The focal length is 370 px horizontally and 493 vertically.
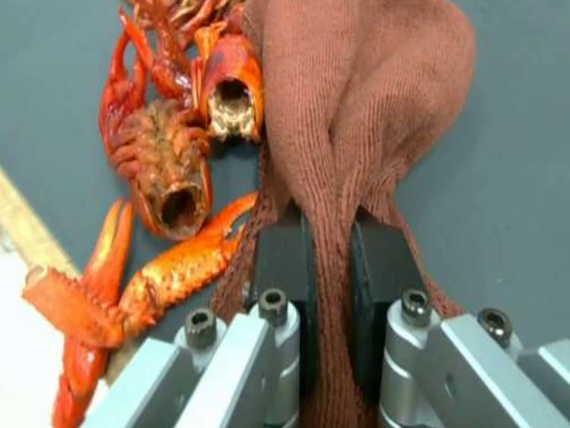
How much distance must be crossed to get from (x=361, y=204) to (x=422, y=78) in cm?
5.1

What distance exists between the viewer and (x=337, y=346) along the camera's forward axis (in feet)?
0.34

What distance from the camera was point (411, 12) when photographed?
0.526 feet

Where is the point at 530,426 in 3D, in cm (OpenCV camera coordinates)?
(3.8, 2.5, 5.8)

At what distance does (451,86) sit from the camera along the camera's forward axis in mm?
147

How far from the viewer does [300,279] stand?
94 mm

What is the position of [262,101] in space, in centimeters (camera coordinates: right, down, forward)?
(-0.9, -3.5, 15.2)

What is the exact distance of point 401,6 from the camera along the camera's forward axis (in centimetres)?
16.1

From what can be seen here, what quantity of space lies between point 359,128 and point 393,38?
0.05 m

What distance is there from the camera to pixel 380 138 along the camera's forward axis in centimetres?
13.0

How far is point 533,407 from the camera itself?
6.0 cm

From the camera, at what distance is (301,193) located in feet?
0.39

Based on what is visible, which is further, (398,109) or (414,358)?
(398,109)

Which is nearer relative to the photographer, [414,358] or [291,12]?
[414,358]

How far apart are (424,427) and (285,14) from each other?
0.392ft

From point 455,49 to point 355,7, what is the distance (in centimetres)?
4.4

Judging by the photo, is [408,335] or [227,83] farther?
[227,83]

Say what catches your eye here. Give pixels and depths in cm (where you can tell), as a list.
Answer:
- shrimp (169,120)
- towel (360,68): 14.6 cm
